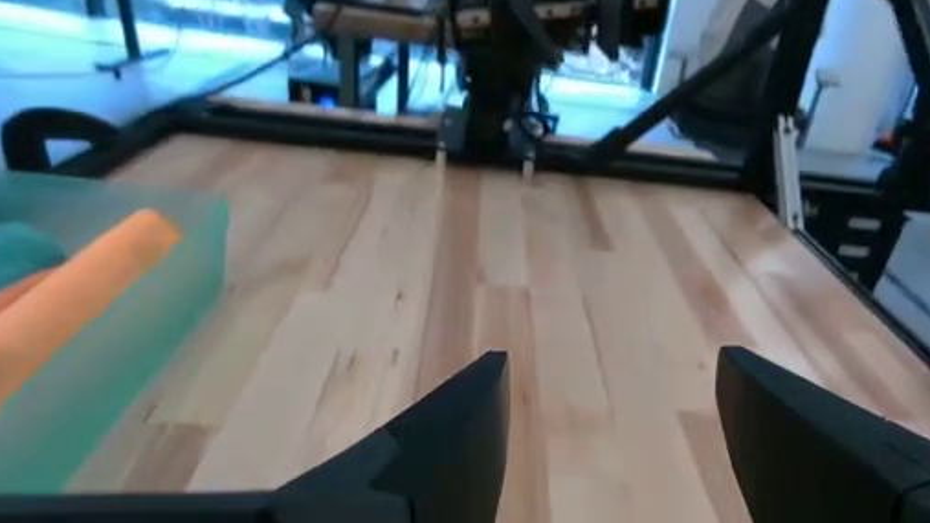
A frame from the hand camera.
If the end effector should aim straight at the translucent teal basket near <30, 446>, what in-plane move is needed, in m? 0.225 m to the left and 0.093 m down should do it.
Are my finger tips less than 0.5 m off from the orange towel near <10, 347>? Yes
Give the along-axis distance from the fingertip plane to the translucent teal basket. Use m. The translucent teal basket is 0.103 m ahead.
